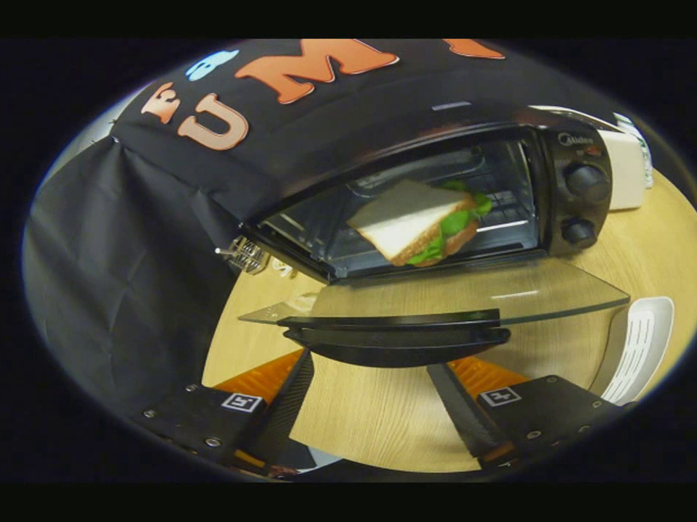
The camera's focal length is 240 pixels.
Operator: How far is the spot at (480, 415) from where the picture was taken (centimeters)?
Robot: About 5.8 cm
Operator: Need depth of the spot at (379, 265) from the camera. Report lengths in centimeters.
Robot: About 32.7 cm
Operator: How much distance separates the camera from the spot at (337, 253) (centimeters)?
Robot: About 35.2 cm
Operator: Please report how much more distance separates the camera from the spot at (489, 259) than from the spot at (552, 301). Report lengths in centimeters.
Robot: About 5.6 cm
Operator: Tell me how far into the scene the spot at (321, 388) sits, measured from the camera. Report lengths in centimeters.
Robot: About 28.5 cm
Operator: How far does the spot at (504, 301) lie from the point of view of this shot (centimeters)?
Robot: About 21.6 cm
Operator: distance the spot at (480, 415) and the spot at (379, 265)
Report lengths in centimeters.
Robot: About 27.5 cm
